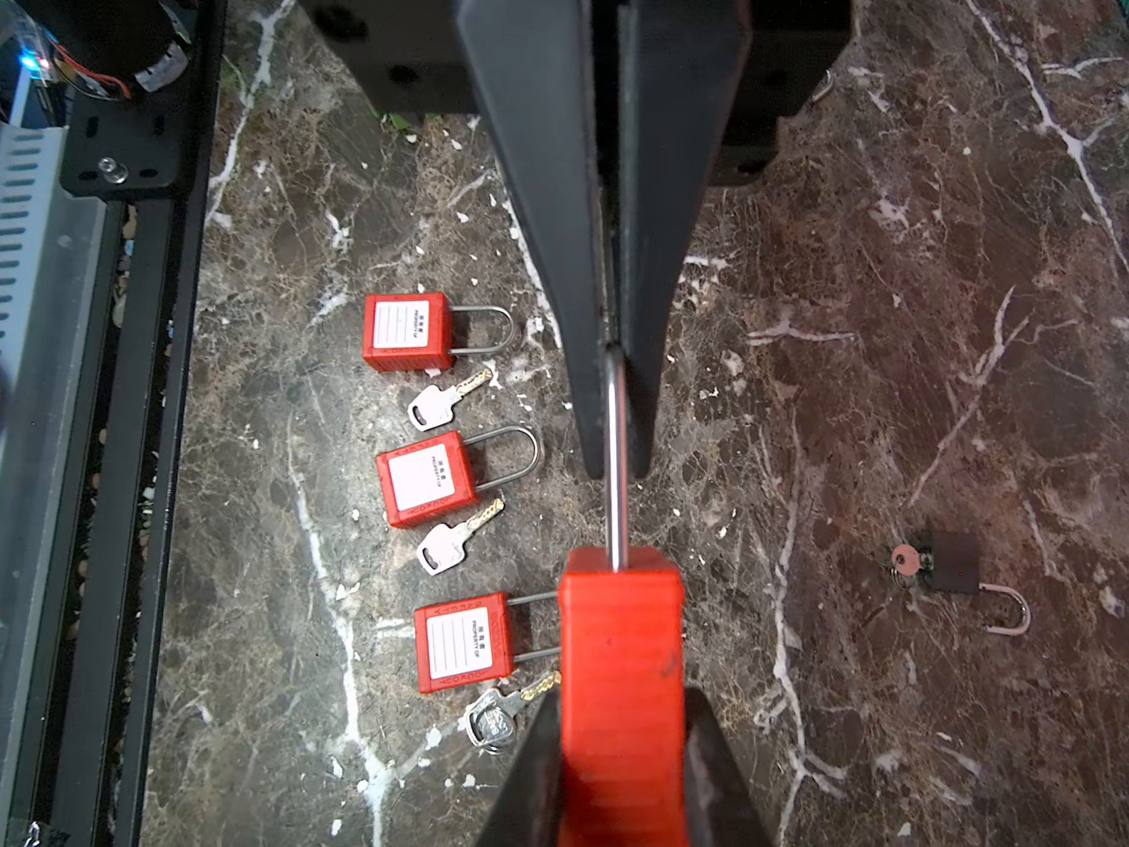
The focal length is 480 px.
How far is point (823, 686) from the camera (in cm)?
26.6
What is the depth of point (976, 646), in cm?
27.5
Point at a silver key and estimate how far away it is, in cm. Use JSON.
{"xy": [431, 407], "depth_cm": 29.0}
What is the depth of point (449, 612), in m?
0.25
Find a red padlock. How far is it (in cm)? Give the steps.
Location: (431, 487)
Edge pixels: (446, 432), (471, 504)
Span in pixels = sqrt((471 - 446)^2 + (504 - 432)^2) = 76 px
Real span: about 4.0 cm
Distance = focal length * real span / span in pixels = 480 * 4.0 / 76 = 25.3 cm
